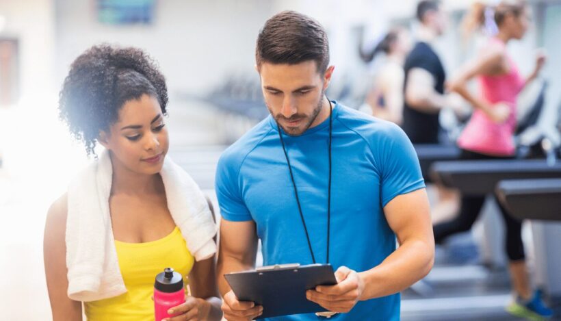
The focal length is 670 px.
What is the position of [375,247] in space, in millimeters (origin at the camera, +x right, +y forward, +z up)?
(212, 1484, -193)

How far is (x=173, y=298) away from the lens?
1.36m

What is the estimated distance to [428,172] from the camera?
12.8 feet

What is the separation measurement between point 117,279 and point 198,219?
0.74 ft

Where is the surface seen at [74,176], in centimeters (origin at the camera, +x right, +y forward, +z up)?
(-47, 154, -4)

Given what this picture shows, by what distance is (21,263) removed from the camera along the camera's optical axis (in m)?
4.62

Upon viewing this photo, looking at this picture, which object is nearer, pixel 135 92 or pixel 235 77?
pixel 135 92

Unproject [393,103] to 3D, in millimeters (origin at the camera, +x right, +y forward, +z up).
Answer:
(813, 4805, 408)

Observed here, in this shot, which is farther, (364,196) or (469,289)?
(469,289)

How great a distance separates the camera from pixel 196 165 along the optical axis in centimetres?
911

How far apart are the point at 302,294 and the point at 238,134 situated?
1006 centimetres

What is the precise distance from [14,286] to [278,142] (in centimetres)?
316

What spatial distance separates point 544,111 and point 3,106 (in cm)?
863

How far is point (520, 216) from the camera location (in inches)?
110

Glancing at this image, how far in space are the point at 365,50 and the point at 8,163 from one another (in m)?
4.25

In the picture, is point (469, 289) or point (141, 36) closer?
point (469, 289)

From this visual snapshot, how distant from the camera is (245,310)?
1.35m

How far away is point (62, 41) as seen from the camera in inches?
521

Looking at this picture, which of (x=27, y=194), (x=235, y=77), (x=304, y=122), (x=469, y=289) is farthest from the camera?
(x=235, y=77)

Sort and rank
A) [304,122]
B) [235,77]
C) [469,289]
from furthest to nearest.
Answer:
[235,77]
[469,289]
[304,122]

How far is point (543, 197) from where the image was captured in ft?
9.04

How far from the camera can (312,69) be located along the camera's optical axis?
138 centimetres

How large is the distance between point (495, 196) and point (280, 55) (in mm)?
2339
